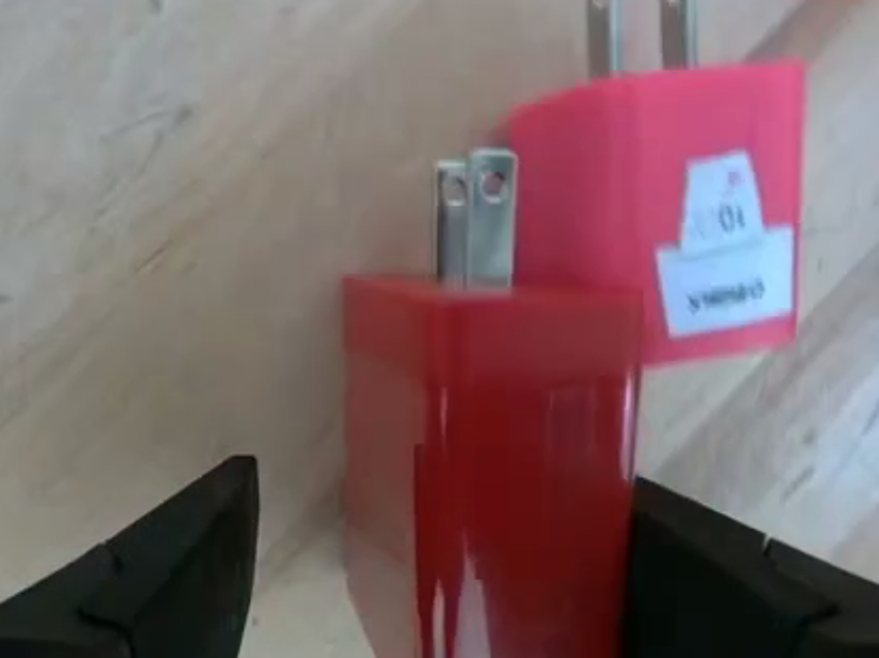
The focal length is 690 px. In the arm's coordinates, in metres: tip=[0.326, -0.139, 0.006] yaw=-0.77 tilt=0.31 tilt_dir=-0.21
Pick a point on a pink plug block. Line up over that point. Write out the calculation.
Pink plug block: pixel (678, 202)
Where the gripper would land: (406, 477)
Error right in the picture ≈ 0.029 m
Error up in the picture ≈ 0.042 m
Picture right, in the arm's axes = (cos(yaw), sin(yaw)) = (cos(-0.77), sin(-0.77)) = (0.718, -0.696)
Picture up, in the arm's axes = (-sin(yaw), cos(yaw)) = (0.696, 0.718)
Move = error right · picture right + error up · picture up = 0.029 · (0.718, -0.696) + 0.042 · (0.696, 0.718) = (0.050, 0.010) m
Goal = tip + move = (0.326, -0.139) + (0.050, 0.010) = (0.376, -0.129) m
Length of the move = √(0.050² + 0.010²) = 0.051 m
Lined up to begin with (within 0.02 m)? 0.051 ≥ 0.02, so no
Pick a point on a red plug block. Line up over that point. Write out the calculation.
Red plug block: pixel (495, 457)
Where the gripper would land: (406, 477)
Error right in the picture ≈ -0.001 m
Error up in the picture ≈ 0.014 m
Picture right, in the arm's axes = (cos(yaw), sin(yaw)) = (cos(-0.77), sin(-0.77)) = (0.718, -0.696)
Picture up, in the arm's axes = (-sin(yaw), cos(yaw)) = (0.696, 0.718)
Move = error right · picture right + error up · picture up = -0.001 · (0.718, -0.696) + 0.014 · (0.696, 0.718) = (0.009, 0.011) m
Goal = tip + move = (0.326, -0.139) + (0.009, 0.011) = (0.335, -0.128) m
Length of the move = √(0.009² + 0.011²) = 0.014 m
Lined up to begin with (within 0.02 m)? 0.014 < 0.02, so yes
